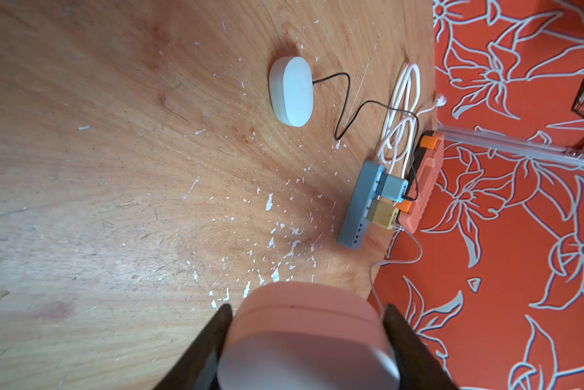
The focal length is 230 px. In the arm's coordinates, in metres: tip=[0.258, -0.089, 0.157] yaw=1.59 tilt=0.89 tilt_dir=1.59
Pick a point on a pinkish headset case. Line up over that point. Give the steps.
Pinkish headset case: pixel (306, 342)
Going straight down, the gripper lands at: (162, 201)
Error right in the image: about -0.018 m (measured parallel to the ground, though from here the point appears right of the landing spot)
Error up in the image: about 0.020 m (measured parallel to the ground, though from here the point appears below the landing spot)
Image right, in the arm's axes = (cos(yaw), sin(yaw)) = (cos(1.59), sin(1.59)) = (-0.019, 1.000)
Image up, in the arm's axes = (-sin(yaw), cos(yaw)) = (-1.000, -0.019)
Move = error right * image right + error up * image up = -0.018 * (-0.019, 1.000) + 0.020 * (-1.000, -0.019) = (-0.020, -0.018) m
New position = tip + move = (0.258, -0.089) + (-0.020, -0.018) = (0.238, -0.107) m
Length of the move = sqrt((-0.020)^2 + (-0.018)^2) = 0.027 m
Lined up already (within 0.02 m)? 0.027 >= 0.02, so no
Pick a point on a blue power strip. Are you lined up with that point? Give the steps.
Blue power strip: pixel (360, 207)
Going straight down, the gripper lands at: (162, 201)
Error right in the image: about 0.292 m
Error up in the image: about -0.136 m
Image right, in the arm's axes = (cos(yaw), sin(yaw)) = (cos(1.59), sin(1.59)) = (-0.019, 1.000)
Image up, in the arm's axes = (-sin(yaw), cos(yaw)) = (-1.000, -0.019)
Move = error right * image right + error up * image up = 0.292 * (-0.019, 1.000) + (-0.136) * (-1.000, -0.019) = (0.130, 0.295) m
New position = tip + move = (0.258, -0.089) + (0.130, 0.295) = (0.388, 0.206) m
Length of the move = sqrt(0.130^2 + 0.295^2) = 0.322 m
Lined up (within 0.02 m)? 0.322 >= 0.02, so no
